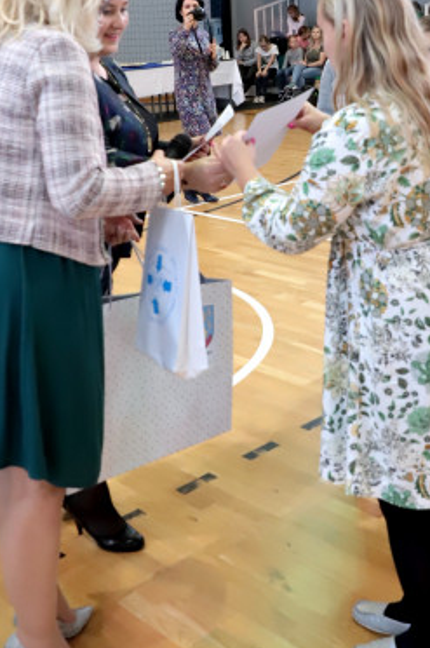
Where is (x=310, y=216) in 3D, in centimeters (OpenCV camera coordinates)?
(16, -18, 151)

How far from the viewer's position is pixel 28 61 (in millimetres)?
1507

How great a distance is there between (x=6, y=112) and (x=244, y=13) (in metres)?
14.9

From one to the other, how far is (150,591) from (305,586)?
0.38 m

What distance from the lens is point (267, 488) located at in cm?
278

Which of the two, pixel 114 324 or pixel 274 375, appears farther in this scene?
pixel 274 375

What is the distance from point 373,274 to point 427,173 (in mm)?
211

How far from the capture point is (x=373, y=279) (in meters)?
1.61

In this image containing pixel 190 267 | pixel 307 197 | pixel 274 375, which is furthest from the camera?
pixel 274 375

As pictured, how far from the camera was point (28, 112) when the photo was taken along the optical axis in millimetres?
1530

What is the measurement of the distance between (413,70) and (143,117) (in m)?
0.91

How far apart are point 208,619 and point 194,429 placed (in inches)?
17.7

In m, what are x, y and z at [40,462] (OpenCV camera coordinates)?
(-0.31, 0.24, 1.69)

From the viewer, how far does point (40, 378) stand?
5.47 feet

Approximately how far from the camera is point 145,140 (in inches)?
81.4

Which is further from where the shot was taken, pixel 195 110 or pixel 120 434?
pixel 195 110

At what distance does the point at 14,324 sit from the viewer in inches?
63.6

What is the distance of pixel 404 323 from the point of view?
160 cm

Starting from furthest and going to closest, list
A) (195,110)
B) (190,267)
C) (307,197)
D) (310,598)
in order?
(195,110), (310,598), (190,267), (307,197)

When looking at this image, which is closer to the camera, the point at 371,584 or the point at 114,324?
the point at 114,324

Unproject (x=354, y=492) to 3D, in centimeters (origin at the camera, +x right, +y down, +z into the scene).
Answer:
(27, 32, 178)

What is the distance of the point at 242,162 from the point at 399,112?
0.32 meters

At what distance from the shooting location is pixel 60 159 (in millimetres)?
1524
